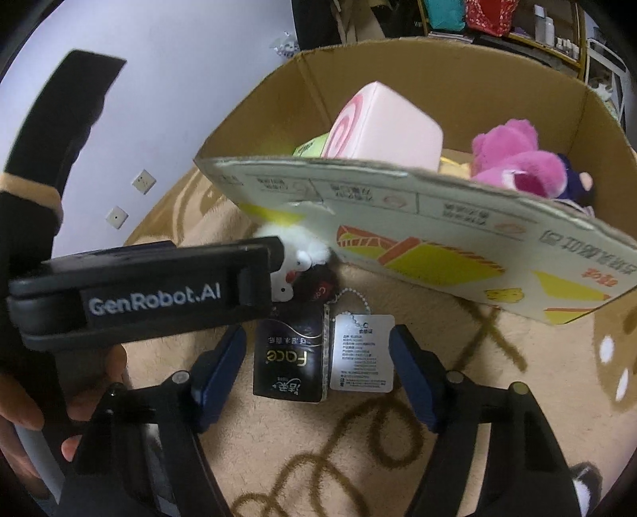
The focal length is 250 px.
Question: Please tell me the depth of the spot at pixel <370, 87> as seen from the camera.
1) 2.5 inches
2) 4.0 inches
Answer: 2

Question: How far does the camera sit from the spot at pixel <467, 428>?
1) 1.9 inches
2) 3.8 inches
Answer: 1

Question: Guess how far the spot at pixel <322, 462> is from the lens.
1) 9.3 inches
2) 1.3 inches
3) 4.8 inches
4) 2.5 inches
Answer: 3

Question: How far back from the lens is the spot at pixel <182, 120>?
1) 71.7 inches
2) 31.4 inches
3) 47.4 inches
Answer: 2

Question: Is the camera closer to the spot at pixel <249, 97> than to the spot at pixel <286, 172>?
1) Yes
2) No
Answer: 2

